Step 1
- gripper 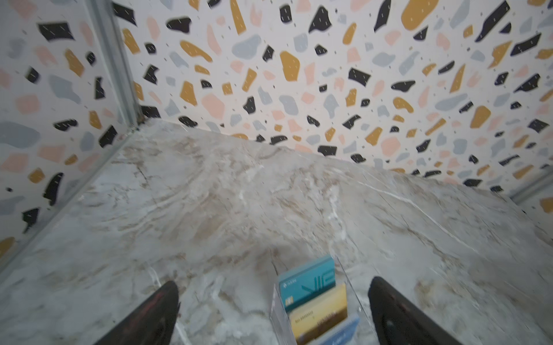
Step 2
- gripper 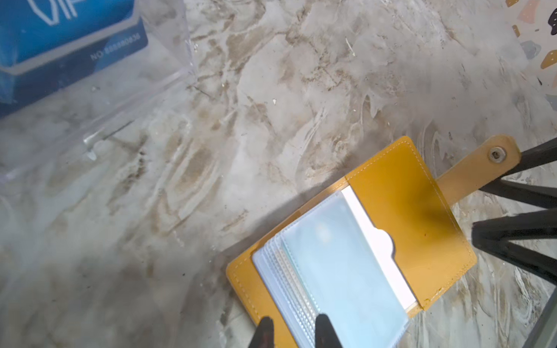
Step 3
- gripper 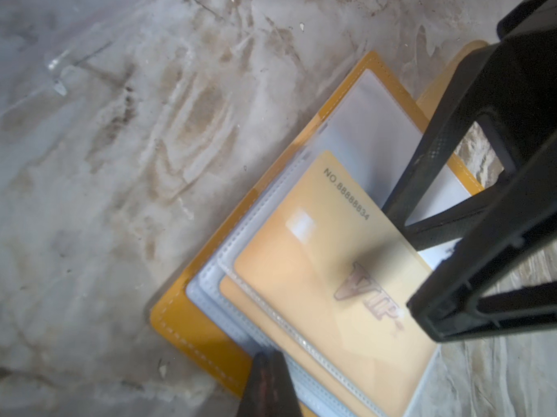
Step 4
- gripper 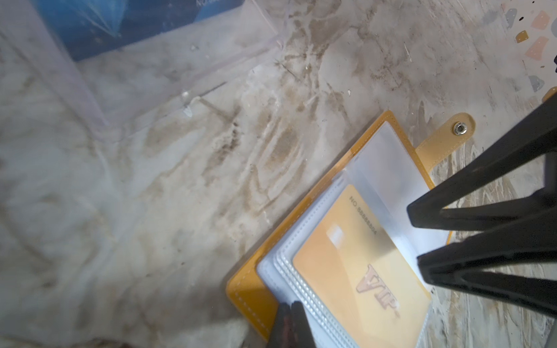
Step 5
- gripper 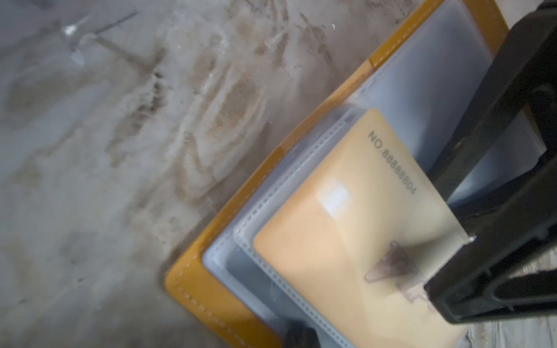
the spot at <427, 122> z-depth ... 4 inches
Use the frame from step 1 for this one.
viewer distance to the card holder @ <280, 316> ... 9 inches
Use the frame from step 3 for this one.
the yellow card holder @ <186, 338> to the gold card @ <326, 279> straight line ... 2 inches
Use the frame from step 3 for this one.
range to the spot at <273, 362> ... 3 inches
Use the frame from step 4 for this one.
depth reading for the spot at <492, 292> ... 3 inches
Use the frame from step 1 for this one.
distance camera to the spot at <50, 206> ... 13 inches
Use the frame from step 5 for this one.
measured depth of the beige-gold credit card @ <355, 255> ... 3 inches
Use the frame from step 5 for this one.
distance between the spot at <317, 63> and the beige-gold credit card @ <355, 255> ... 3 inches
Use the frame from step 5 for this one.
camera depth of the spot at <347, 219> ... 3 inches
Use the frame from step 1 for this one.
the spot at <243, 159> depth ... 18 inches
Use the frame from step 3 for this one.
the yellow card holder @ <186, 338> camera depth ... 4 inches
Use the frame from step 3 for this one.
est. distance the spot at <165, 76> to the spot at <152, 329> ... 3 inches
